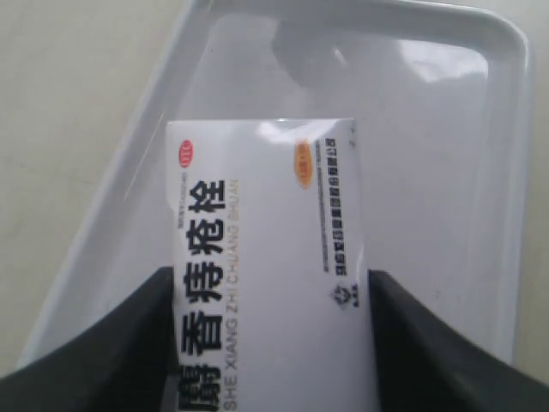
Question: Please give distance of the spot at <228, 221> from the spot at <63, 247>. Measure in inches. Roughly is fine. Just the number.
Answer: 6

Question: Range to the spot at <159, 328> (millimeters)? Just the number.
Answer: 91

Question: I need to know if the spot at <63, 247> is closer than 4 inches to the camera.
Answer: No.

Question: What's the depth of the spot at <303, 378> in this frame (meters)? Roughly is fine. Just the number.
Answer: 0.07

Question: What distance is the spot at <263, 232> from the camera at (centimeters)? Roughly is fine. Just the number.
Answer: 10

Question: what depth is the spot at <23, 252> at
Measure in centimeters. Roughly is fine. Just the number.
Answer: 22

